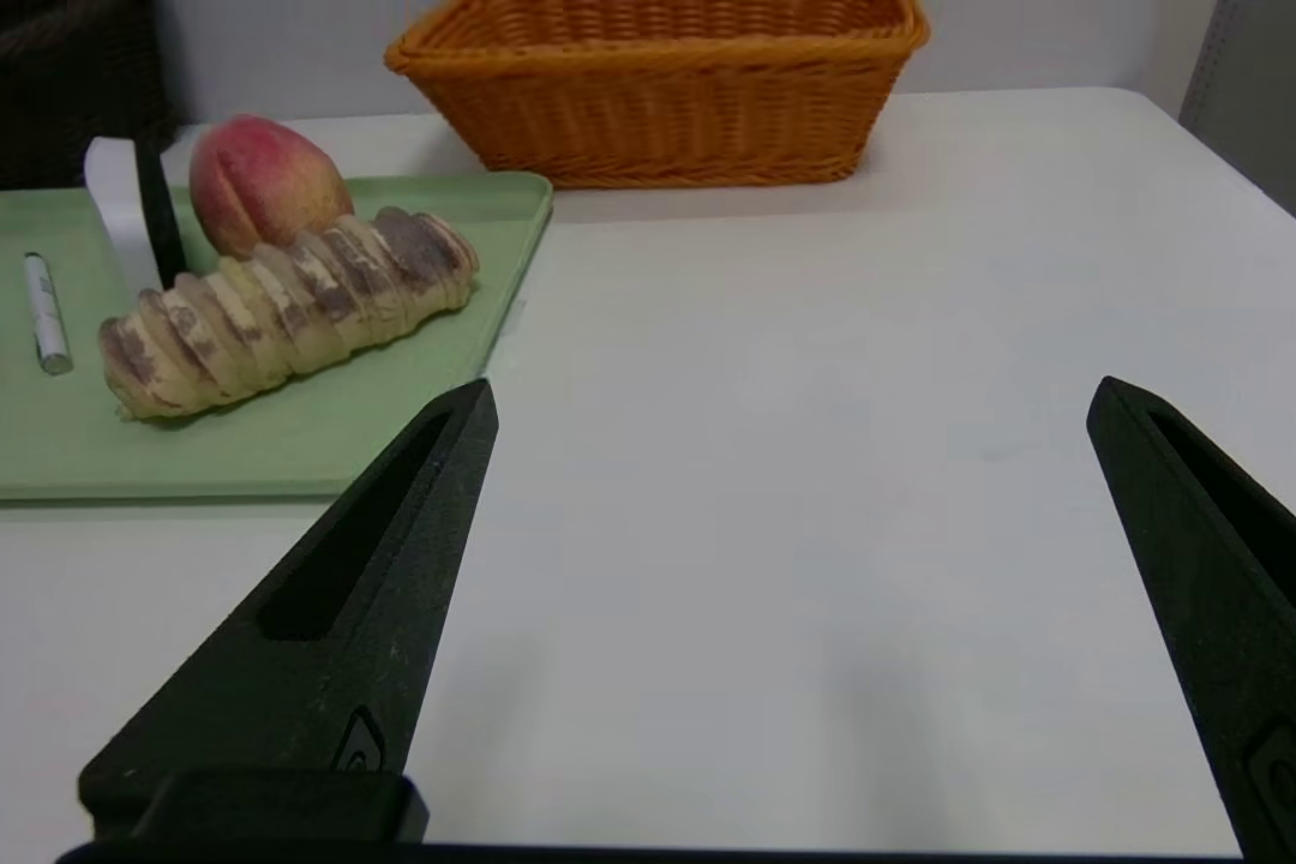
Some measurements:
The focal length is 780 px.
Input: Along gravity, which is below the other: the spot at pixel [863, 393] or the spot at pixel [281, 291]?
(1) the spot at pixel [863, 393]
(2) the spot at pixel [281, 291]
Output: 1
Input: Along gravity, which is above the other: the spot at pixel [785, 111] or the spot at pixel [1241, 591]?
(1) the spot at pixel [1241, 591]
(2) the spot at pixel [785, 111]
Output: 1
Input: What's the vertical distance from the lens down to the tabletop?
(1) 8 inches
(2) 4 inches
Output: 1
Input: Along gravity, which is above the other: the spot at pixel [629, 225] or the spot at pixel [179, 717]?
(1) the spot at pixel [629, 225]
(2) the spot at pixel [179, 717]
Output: 2
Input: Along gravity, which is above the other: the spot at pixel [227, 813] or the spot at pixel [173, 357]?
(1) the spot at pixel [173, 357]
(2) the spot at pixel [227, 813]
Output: 2
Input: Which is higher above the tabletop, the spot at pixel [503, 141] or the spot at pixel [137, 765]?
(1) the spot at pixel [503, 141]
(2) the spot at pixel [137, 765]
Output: 2
